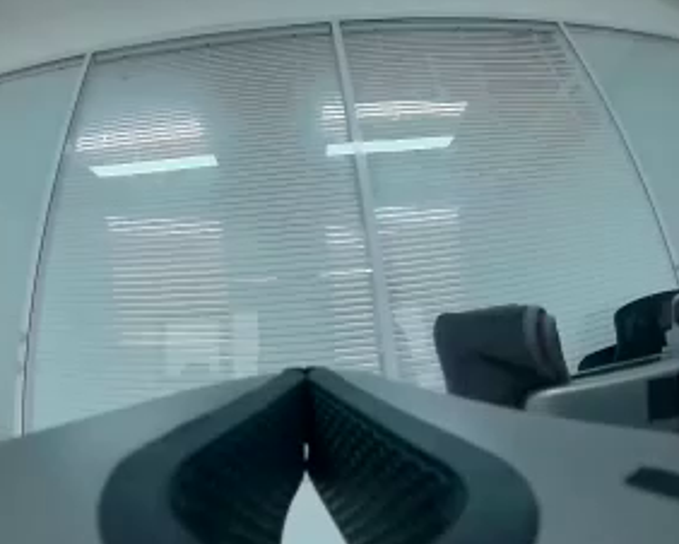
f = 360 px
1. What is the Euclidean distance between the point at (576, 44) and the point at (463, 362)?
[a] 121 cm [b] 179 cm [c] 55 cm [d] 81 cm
[b] 179 cm
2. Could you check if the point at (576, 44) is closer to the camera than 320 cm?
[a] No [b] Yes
[b] Yes
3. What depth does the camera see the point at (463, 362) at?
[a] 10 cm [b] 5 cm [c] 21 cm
[c] 21 cm
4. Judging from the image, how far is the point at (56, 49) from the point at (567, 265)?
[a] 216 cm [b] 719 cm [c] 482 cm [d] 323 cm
[a] 216 cm
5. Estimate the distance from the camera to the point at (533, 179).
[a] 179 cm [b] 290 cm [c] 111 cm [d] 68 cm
[c] 111 cm
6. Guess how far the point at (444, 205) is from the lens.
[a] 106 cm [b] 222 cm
[a] 106 cm
